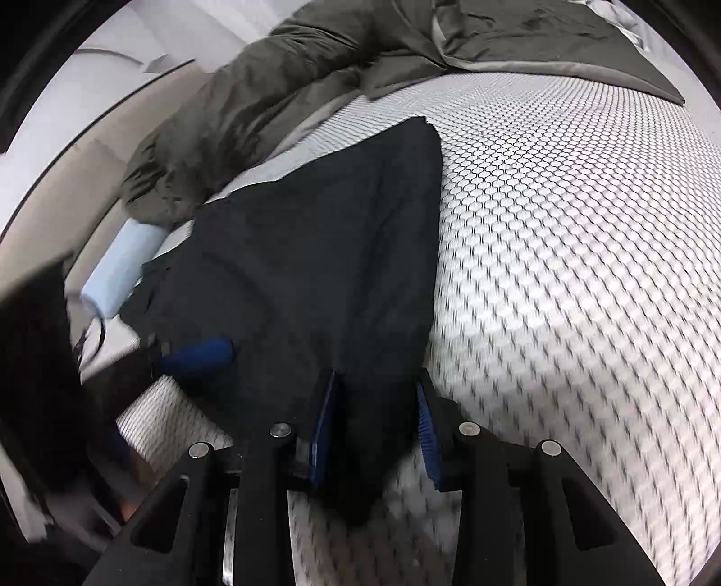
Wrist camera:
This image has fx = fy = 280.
Depth ordering question: the duvet at (271, 90) in front of pixel (366, 435) relative to the camera? (yes/no)
Answer: no
What's the distance from my viewpoint to pixel (159, 217) (m)?
Answer: 0.575
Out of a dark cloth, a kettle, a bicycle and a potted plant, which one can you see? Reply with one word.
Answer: Cloth
Determine the distance from pixel (296, 473) to the duvet at (271, 90). Report lengths in m.
Answer: 0.652
In this picture, how far from the camera is pixel (296, 473) (m)?
Answer: 0.062
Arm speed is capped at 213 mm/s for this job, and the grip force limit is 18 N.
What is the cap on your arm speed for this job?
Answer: My arm speed is capped at 213 mm/s.
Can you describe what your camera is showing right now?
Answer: Gripper fingers are holding a dark piece of fabric over a bed-like surface with a white and grey mesh pattern, with a bunched-up grey cover at the far side.
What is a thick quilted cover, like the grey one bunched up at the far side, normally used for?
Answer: Keeping warm in bed
